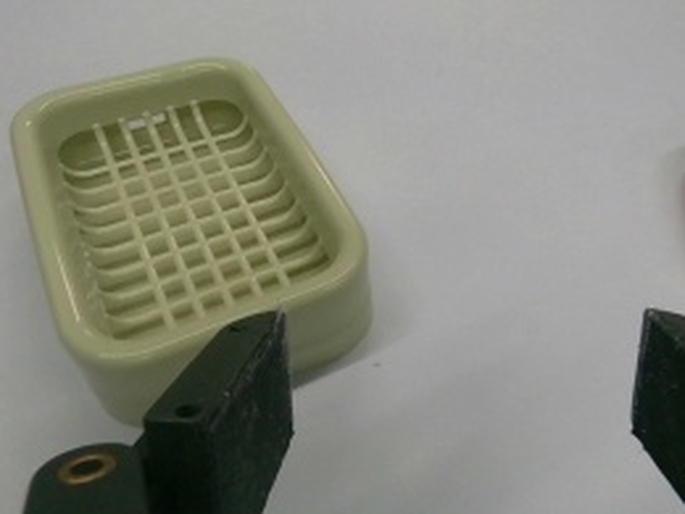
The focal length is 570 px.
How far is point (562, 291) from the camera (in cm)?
19.7
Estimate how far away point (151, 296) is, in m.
0.167
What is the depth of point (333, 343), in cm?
17.0
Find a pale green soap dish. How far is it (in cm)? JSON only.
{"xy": [196, 228], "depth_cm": 18.1}
